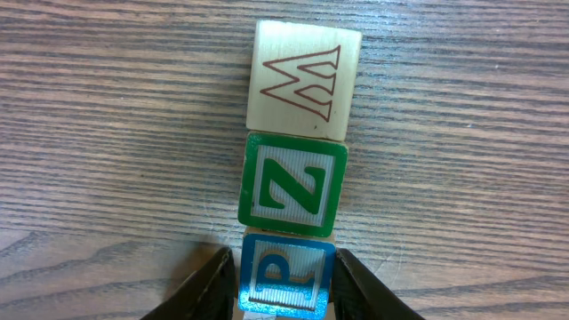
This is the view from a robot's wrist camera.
Operator: In its own camera frame, must the tool tip rise or drop to point straight at the whitish block near (305, 54)?
Robot: Up, toward the whitish block near (305, 54).
Operator: In which direction and by how much should the end effector translate sideways to align with the green-faced cube near (295, 165)?
Robot: My estimate is 0.4 cm to the right.
Operator: Give the horizontal offset in the image from the fingertips to the whitish block near (305, 54).
Robot: Maybe 0.7 cm to the right.
Operator: how much do we translate the arm in the plane perpendicular to the gripper's axis to target the blue-faced wooden letter cube near (287, 262)
Robot: Roughly 0.2 cm to the right and 0.2 cm up.
Operator: Forward distance along the tool axis, fingertips to the green-faced cube near (295, 165)?
Robot: It's 0.5 cm.
Operator: Give the along-axis distance from the fingertip plane to the whitish block near (305, 54).
Robot: 1.2 cm.
